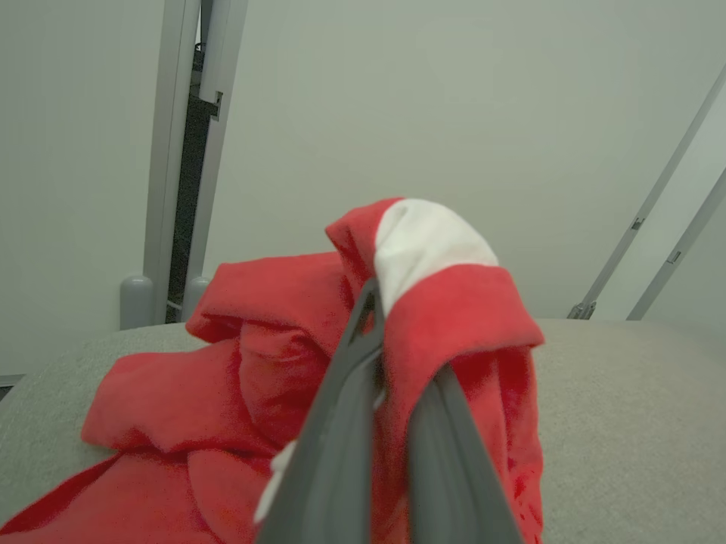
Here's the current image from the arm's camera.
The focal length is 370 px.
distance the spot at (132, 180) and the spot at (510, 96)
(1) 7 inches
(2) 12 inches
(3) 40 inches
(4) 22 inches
(4) 22 inches
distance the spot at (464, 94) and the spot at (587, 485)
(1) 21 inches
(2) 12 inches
(1) 21 inches
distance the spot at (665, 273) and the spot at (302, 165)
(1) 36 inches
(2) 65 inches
(1) 36 inches
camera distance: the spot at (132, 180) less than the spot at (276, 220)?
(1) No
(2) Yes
(2) Yes
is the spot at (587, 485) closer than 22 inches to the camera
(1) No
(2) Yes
(2) Yes
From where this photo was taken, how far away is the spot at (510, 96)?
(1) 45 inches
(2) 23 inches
(2) 23 inches
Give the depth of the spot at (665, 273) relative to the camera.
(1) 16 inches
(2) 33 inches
(2) 33 inches
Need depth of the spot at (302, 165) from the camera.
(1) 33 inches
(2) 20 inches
(2) 20 inches
